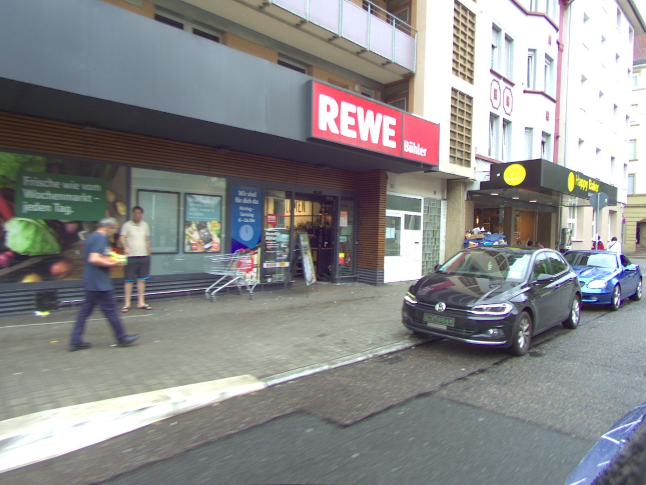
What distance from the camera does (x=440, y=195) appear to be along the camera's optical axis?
1406 cm

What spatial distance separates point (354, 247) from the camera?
472 inches

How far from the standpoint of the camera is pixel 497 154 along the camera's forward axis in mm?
16181

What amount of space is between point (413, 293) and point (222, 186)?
4.85 m

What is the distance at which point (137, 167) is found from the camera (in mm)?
7509

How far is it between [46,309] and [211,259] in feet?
9.80

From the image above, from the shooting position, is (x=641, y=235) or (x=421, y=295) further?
(x=641, y=235)

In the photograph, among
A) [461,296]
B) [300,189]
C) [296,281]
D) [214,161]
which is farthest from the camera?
[296,281]

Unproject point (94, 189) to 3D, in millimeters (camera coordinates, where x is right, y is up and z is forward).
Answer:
(-4156, 922, 6996)

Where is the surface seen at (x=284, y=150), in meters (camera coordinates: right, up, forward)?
(-0.89, 2.04, 9.17)

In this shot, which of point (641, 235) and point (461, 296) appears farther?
point (641, 235)

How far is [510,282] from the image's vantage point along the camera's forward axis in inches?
234

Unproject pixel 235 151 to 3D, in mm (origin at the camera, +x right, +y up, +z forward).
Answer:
(-1995, 1988, 8957)

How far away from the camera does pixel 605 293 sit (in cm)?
925

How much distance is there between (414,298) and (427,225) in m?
7.94

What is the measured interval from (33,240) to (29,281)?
665 millimetres

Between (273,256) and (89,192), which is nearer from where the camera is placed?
(89,192)

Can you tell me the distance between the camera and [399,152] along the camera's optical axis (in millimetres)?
9862

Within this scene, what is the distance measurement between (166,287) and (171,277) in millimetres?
228

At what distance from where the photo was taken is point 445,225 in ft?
46.9

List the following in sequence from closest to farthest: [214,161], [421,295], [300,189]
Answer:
[421,295] < [214,161] < [300,189]

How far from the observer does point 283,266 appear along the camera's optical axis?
10.4m

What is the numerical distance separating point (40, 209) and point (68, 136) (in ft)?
4.30
